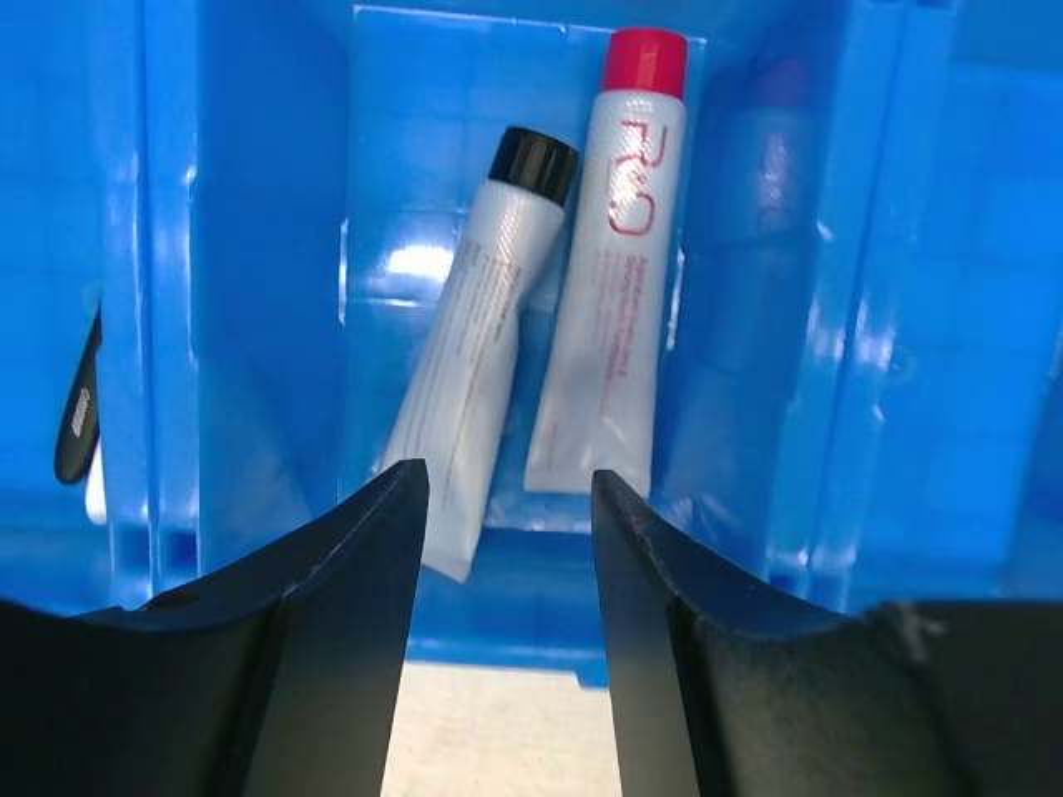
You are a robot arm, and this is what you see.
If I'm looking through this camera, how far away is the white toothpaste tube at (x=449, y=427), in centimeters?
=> around 22.5 cm
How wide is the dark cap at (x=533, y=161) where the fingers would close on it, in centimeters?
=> around 1.8 cm
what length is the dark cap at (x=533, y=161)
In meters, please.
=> around 0.026 m
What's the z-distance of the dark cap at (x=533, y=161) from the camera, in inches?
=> around 8.3 in
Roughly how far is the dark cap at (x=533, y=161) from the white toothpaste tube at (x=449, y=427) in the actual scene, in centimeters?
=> around 9.2 cm
